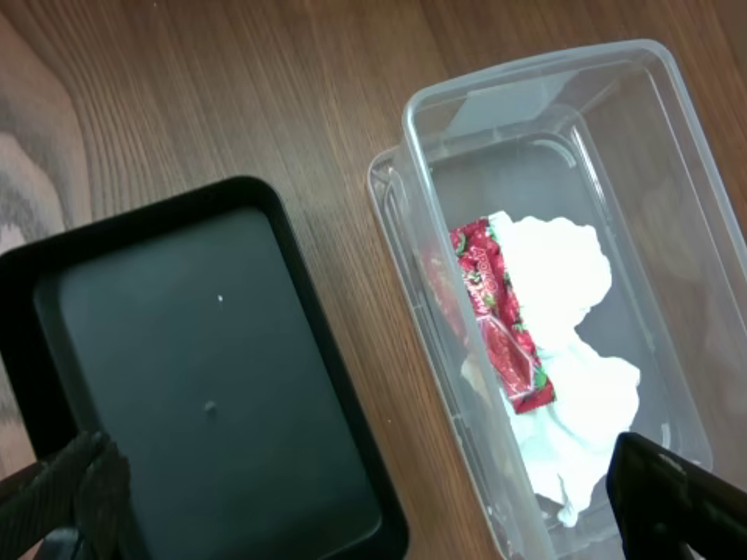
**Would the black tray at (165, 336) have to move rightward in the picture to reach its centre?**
yes

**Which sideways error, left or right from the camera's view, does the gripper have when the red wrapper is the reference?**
left

